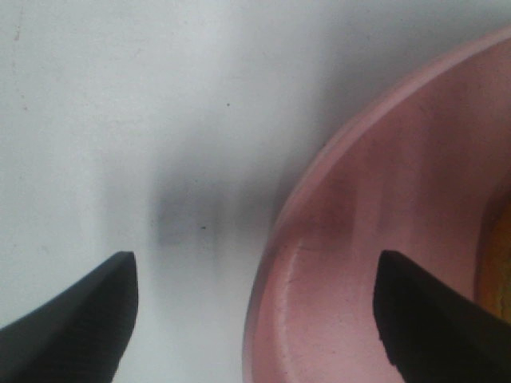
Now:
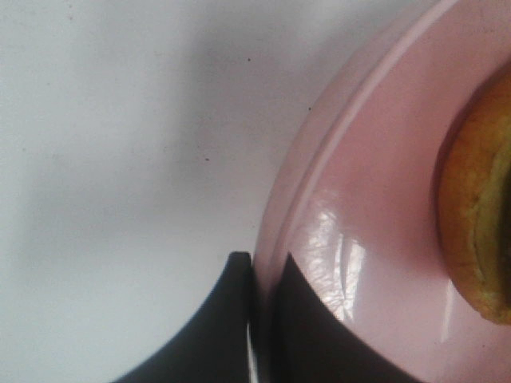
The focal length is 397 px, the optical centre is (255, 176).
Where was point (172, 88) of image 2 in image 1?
[142, 161]
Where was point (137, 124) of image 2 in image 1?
[113, 207]
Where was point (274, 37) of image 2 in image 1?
[252, 76]
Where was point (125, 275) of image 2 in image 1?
[138, 362]
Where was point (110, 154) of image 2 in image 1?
[93, 242]
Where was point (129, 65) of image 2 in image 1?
[90, 148]
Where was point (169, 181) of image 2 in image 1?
[162, 261]
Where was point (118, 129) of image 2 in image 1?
[95, 216]
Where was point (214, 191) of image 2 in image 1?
[217, 266]
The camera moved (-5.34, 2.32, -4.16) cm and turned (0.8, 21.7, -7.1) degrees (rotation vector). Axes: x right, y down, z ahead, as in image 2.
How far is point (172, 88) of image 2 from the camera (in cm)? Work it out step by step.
Match in image 1: (142, 161)
Lens distortion: small
Without the rotation = (142, 161) rotated by (-0.8, -21.7, 7.1) degrees = (-47, 137)
Shift in x = -47 - 172 = -219 px
Pixels from centre = -47 - 255 = -302 px
Depth = (focal length × move right - pixels from centre × move ahead) / shift = (397 × (-5.34) - (-302) × (-4.16)) / (-219) = (-2119.98 - 1256.32) / (-219) = -3376.3 / (-219) = 15.4 cm
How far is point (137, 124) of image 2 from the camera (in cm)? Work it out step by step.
Match in image 1: (113, 207)
Lens distortion: small
Without the rotation = (113, 207) rotated by (-0.8, -21.7, 7.1) degrees = (-99, 188)
Shift in x = -99 - 137 = -236 px
Pixels from centre = -99 - 255 = -354 px
Depth = (focal length × move right - pixels from centre × move ahead) / shift = (397 × (-5.34) - (-354) × (-4.16)) / (-236) = (-2119.98 - 1472.64) / (-236) = -3592.62 / (-236) = 15.2 cm
